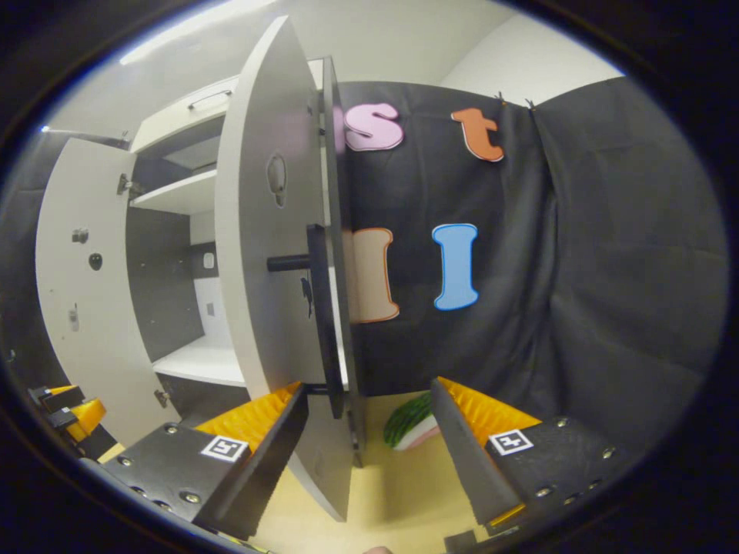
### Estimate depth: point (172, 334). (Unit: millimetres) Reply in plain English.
From the viewpoint of this photo, point (172, 334) is 459 millimetres away.

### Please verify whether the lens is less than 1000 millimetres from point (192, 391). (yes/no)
yes

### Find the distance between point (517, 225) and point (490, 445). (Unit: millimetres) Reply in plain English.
The segment joining point (517, 225) and point (490, 445) has a length of 729 millimetres.

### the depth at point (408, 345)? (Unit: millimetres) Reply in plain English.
Point (408, 345) is at a depth of 677 millimetres.

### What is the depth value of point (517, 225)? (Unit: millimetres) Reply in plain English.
The z-distance from the camera to point (517, 225) is 623 millimetres.

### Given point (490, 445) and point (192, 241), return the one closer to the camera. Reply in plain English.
When point (490, 445) and point (192, 241) are compared by distance to the camera, the closer is point (490, 445).

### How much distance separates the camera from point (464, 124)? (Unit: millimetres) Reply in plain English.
The distance from the camera to point (464, 124) is 602 millimetres.

